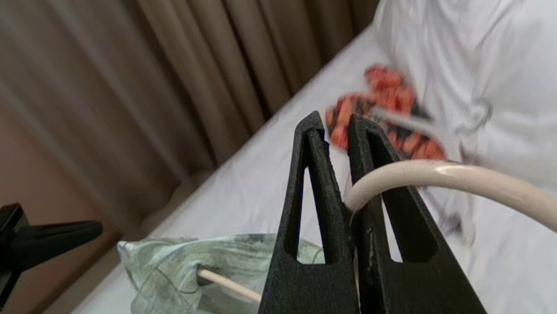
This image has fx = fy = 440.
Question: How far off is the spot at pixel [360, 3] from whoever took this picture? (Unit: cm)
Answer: ~214 cm

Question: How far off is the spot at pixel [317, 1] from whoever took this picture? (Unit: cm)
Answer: ~200 cm

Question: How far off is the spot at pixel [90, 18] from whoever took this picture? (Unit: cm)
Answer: ~160 cm

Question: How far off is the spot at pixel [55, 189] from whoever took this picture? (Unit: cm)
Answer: ~171 cm

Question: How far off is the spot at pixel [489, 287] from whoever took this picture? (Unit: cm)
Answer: ~79 cm

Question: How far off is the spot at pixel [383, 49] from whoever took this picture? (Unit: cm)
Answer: ~131 cm

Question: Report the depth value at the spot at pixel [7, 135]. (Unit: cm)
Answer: ~151 cm

